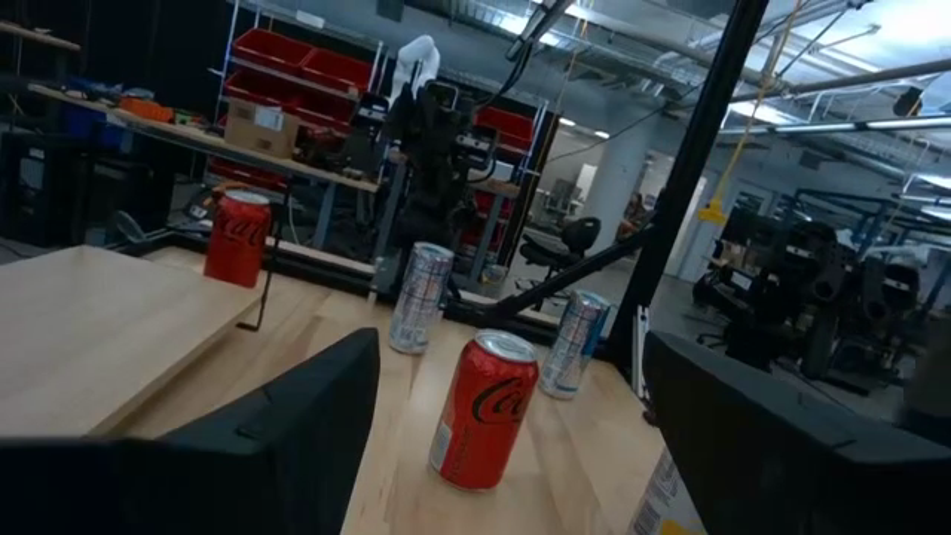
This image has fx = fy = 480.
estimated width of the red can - 6.0 cm
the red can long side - 13.0 cm
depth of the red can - 37.0 cm
